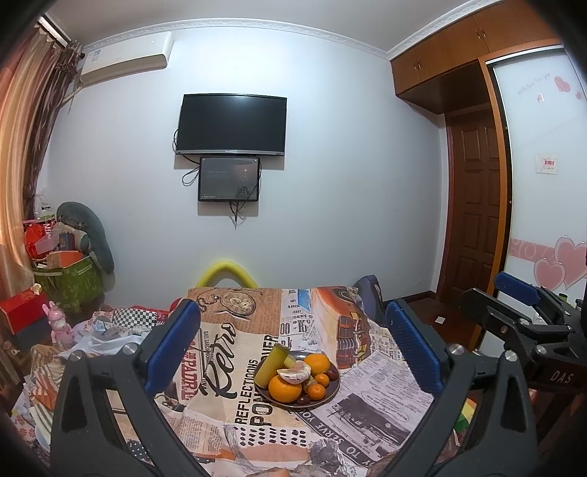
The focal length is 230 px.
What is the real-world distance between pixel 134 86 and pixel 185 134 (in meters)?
0.704

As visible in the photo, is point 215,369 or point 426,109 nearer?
point 215,369

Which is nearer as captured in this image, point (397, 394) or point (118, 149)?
point (397, 394)

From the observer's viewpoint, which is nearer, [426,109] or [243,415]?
[243,415]

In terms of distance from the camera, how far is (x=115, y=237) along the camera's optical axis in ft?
4.077

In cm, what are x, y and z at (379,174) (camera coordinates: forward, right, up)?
(173.6, 71.5, 51.7)

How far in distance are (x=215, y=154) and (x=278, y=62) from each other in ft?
2.948

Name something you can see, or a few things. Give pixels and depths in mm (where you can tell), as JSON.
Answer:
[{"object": "large orange", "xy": [284, 388], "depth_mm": 361}, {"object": "air conditioner", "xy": [125, 57]}, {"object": "newspaper-print cloth", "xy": [367, 415], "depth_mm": 330}, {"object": "dark television", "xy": [231, 125], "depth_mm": 1309}, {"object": "bench", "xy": [235, 371], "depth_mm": 457}, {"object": "smaller screen", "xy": [229, 179], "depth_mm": 1359}]

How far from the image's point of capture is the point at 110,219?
1212 millimetres

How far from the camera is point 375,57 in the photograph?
5.104 feet

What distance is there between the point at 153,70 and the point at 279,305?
6.059ft

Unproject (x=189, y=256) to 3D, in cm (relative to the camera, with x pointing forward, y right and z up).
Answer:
(143.1, -71.5, -14.0)

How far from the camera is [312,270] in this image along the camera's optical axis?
1699 mm

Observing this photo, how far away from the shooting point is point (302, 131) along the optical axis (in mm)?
1512

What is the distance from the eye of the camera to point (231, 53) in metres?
1.254

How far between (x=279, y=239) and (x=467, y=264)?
69.79 inches

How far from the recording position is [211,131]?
1280mm

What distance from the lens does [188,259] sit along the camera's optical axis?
4.694 feet
